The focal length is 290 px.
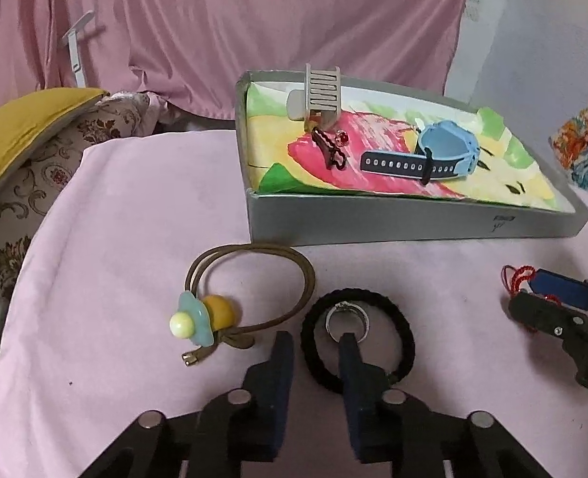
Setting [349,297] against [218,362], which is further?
[349,297]

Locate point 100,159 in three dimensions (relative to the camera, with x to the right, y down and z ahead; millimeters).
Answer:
(-169, -74, 209)

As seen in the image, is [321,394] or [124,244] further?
[124,244]

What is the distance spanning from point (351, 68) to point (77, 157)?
100.3 centimetres

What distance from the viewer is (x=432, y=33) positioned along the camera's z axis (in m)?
0.872

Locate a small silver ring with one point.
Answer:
(348,320)

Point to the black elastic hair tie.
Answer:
(407,341)

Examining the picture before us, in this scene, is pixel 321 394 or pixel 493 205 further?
pixel 493 205

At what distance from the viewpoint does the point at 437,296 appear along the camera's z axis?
0.149m

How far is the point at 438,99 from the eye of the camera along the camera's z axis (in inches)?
13.67

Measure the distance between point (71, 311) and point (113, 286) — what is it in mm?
30

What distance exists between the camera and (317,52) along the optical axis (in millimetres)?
968

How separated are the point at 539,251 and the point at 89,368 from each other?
0.328m

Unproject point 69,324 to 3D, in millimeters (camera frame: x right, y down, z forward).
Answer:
(-118, 40, 115)

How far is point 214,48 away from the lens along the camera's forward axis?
3.002 ft

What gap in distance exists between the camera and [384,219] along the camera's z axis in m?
0.149

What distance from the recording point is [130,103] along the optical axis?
2.272ft

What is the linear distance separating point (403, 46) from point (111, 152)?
115.9 centimetres

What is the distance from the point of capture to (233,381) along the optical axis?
0.361 ft
